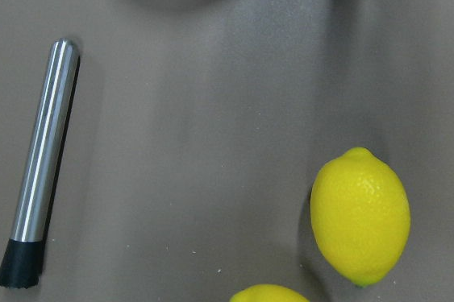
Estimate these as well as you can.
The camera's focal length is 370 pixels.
(1) Looking at the picture, what's the actual width of the lemon at pixel [360, 205] in metres? Reply in plain English.
Solution: Side to side, the width of the lemon at pixel [360, 205] is about 0.067 m.
(2) what is distance of the lemon at pixel [360, 205] to the camera
(Unit: metres) Reply in plain English.
Solution: The distance between the lens and the lemon at pixel [360, 205] is 0.240 m.
